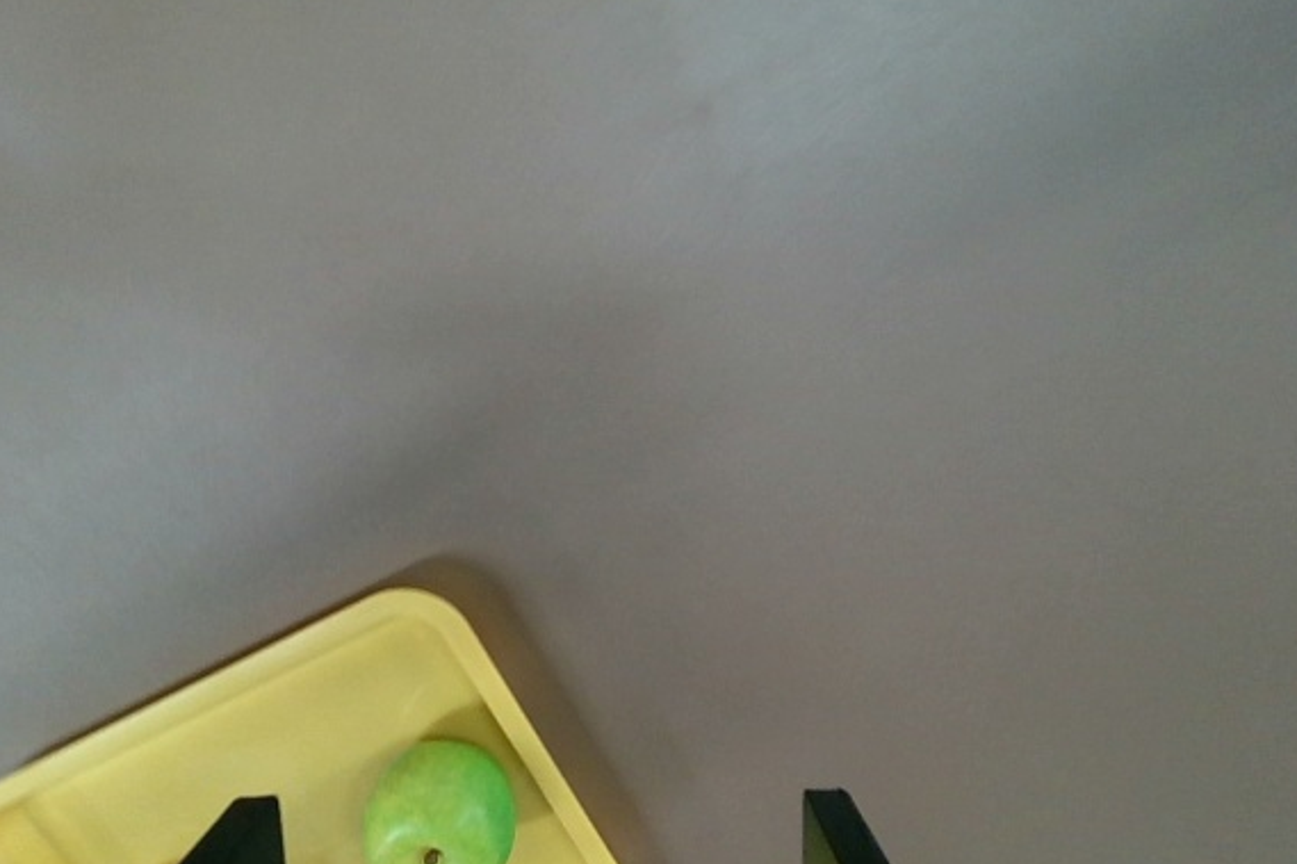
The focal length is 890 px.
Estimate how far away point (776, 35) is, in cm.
38.8
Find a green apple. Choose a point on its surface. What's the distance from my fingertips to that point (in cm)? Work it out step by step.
Where the fingertips would meet: pixel (544, 810), depth ≈ 16.4 cm
Green apple: pixel (443, 805), depth ≈ 44.1 cm
Ahead = object depth − fingertip depth = 44.1 − 16.4 = 27.7 cm
Right of the fingertips ≈ -6.9 cm
Down from the fingertips ≈ 9.9 cm
Straight-line distance = √(ahead² + right² + down²) = √(27.7² + (-6.9)² + 9.9²) = 30.2 cm
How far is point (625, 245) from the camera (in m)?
0.417
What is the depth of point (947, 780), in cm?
50.5
